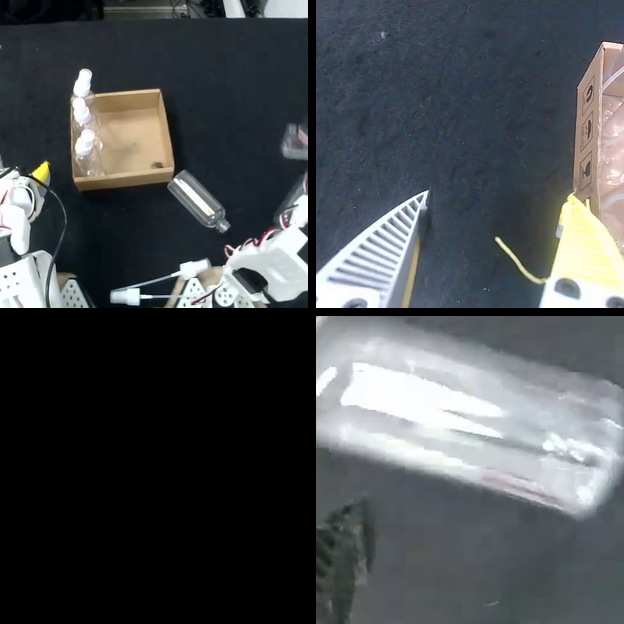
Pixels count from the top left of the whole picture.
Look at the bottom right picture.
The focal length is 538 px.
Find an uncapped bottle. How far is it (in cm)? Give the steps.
Position in the image: (436, 407)
Edges: (411, 469), (448, 336)
Apparent size = √((448 - 411)² + (469 - 336)²) = 138 px
Actual size ≈ 5.0 cm
Depth = focal length · actual size / apparent size = 538 · 5.0 / 138 = 19.5 cm
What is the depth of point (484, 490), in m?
0.20
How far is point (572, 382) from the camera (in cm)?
17.8
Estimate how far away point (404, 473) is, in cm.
19.6
